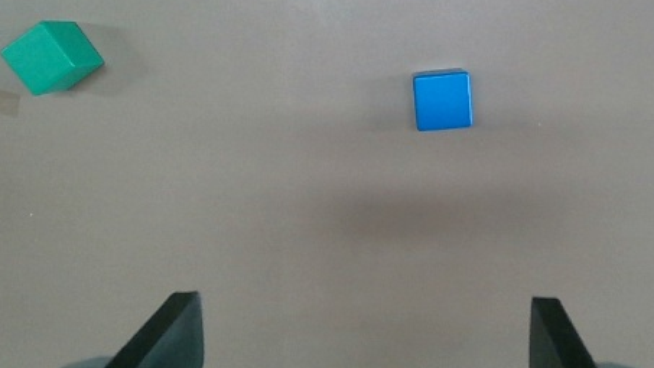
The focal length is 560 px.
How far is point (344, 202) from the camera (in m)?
0.560
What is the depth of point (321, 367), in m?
0.585
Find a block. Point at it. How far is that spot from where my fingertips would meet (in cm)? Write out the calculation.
Where the fingertips would meet: pixel (371, 308), depth ≈ 16.4 cm
Block: pixel (52, 58), depth ≈ 48.8 cm
Forward = object depth - fingertip depth = 48.8 - 16.4 = 32.4 cm
Right of the fingertips ≈ -30.2 cm
Down from the fingertips ≈ -10.1 cm
Total distance = √(forward² + right² + down²) = √(32.4² + (-30.2)² + (-10.1)²) = 45.4 cm
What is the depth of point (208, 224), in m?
0.563
